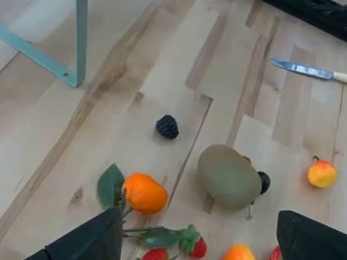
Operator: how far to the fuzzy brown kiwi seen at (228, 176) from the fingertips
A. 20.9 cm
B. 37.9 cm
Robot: A
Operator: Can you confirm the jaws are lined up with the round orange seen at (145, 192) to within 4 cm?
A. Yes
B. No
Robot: B
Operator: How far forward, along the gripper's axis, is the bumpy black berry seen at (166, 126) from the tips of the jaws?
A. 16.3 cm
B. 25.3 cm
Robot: B
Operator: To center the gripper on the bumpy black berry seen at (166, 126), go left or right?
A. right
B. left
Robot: B
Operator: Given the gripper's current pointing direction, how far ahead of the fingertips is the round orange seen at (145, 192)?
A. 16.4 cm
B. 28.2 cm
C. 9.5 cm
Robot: A
